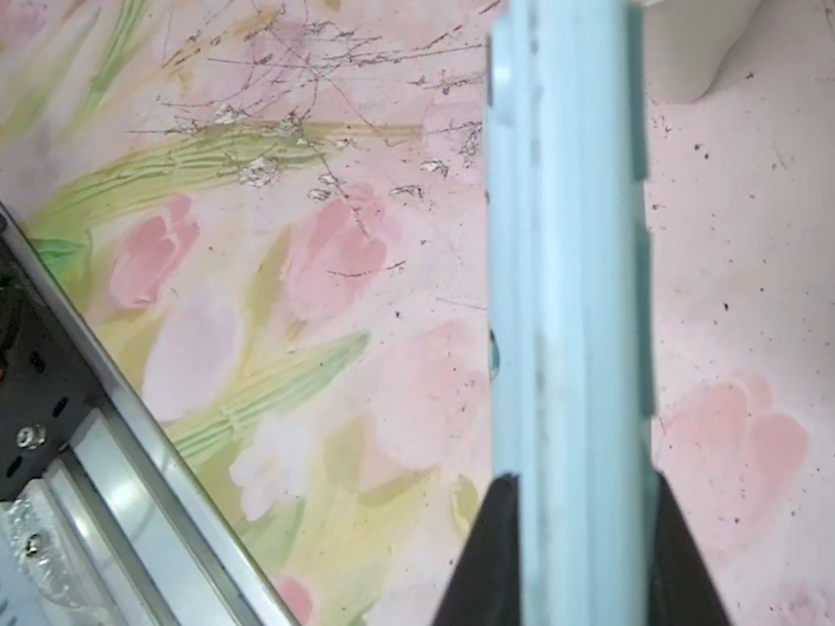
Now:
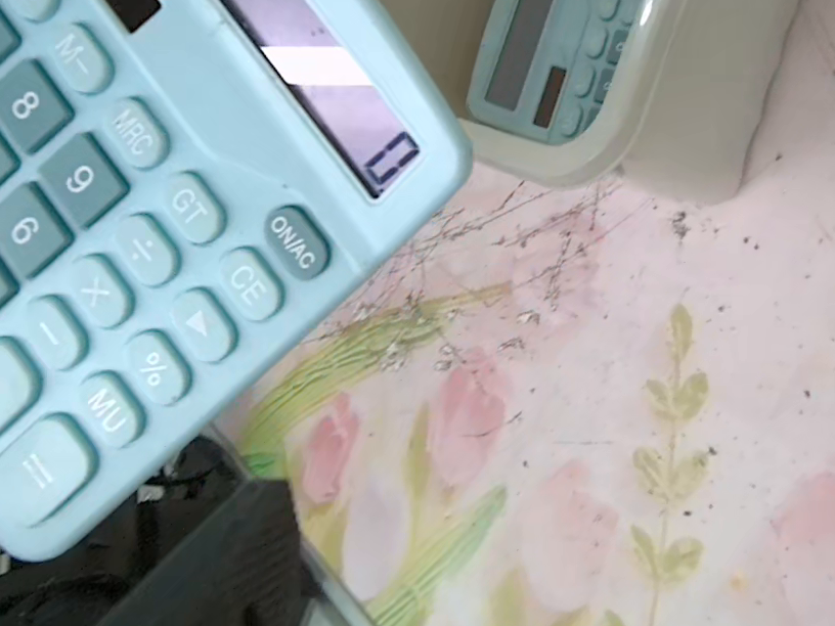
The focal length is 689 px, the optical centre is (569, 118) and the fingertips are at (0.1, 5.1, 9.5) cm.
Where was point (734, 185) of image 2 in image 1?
[700, 90]
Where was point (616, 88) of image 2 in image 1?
out of view
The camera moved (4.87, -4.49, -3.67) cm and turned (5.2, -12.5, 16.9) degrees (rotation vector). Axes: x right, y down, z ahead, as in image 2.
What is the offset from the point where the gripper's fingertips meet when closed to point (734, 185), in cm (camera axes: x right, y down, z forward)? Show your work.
Same point in image 1: (700, 90)
Lens distortion: small
Corrected for the turn = (700, 90) rotated by (-5.2, 12.5, -16.9) degrees = (857, 90)
Disparity in x = 857 − 734 = 123 px
Pixels from centre = 857 − 569 = 288 px
Depth = (focal length × move right − pixels from centre × move ahead) / disparity = (689 × 4.87 − 288 × (-3.67)) / 123 = (3355.43 − (-1056.96)) / 123 = 4412.39 / 123 = 35.9 cm
Right of the camera ≈ 8.6 cm
Down from the camera ≈ 3.3 cm
From the fingertips = (right, down, depth) − fingertips = (8.6, 3.3, 35.9) − (0.1, 5.1, 9.5) = (8.5, -1.8, 26.4) cm
Between the fingers? no
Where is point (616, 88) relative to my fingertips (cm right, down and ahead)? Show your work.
Same point in image 1: out of view, so can't triangulate
Depth by eye ≈ 23.9 cm
Right of the camera = (x − centre x) × depth / focal length = (616 − 569) × 23.9 / 689 = 1.6 cm
Down from the camera = (y − centre y) × depth / focal length = (88 − 118) × 23.9 / 689 = -1.0 cm
From the fingertips = (right, down, depth) − fingertips = (1.6, -1.0, 23.9) − (0.1, 5.1, 9.5) = (1.5, -6.1, 14.4) cm
Between the fingers? no
